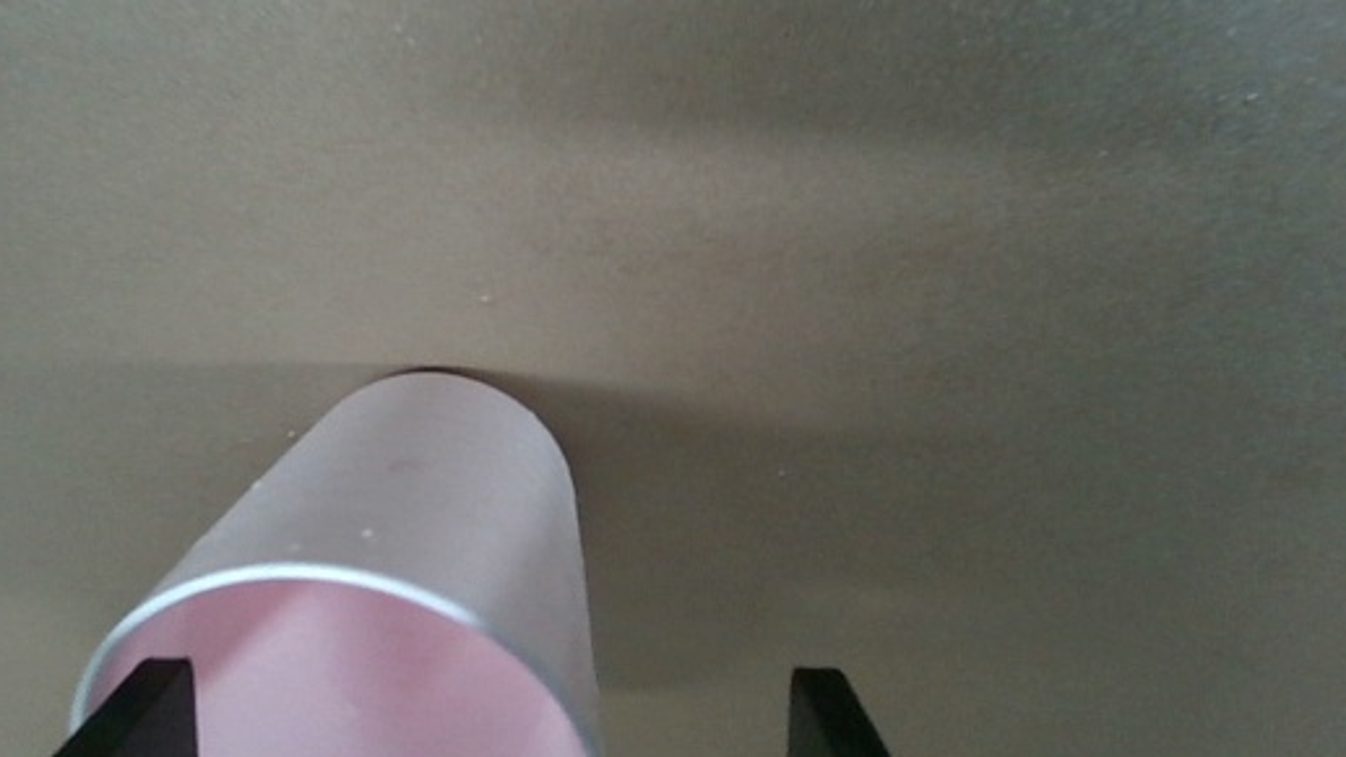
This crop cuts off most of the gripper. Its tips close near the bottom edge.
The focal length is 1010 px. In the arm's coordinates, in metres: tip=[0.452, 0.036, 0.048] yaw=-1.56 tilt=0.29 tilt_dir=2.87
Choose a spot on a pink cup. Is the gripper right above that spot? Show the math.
Pink cup: at (397, 708)
Spot straight below the gripper: (531, 528)
Error right in the picture: about -0.023 m
Error up in the picture: about -0.017 m
Picture right, in the arm's axes = (cos(yaw), sin(yaw)) = (cos(-1.56), sin(-1.56)) = (0.011, -1.000)
Picture up, in the arm's axes = (-sin(yaw), cos(yaw)) = (1.000, 0.011)
Move = error right * picture right + error up * picture up = -0.023 * (0.011, -1.000) + (-0.017) * (1.000, 0.011) = (-0.017, 0.023) m
Goal = tip + move = (0.452, 0.036) + (-0.017, 0.023) = (0.435, 0.059) m
Length of the move = sqrt((-0.017)^2 + 0.023^2) = 0.029 m
Lined up (within 0.02 m)? 0.029 >= 0.02, so no
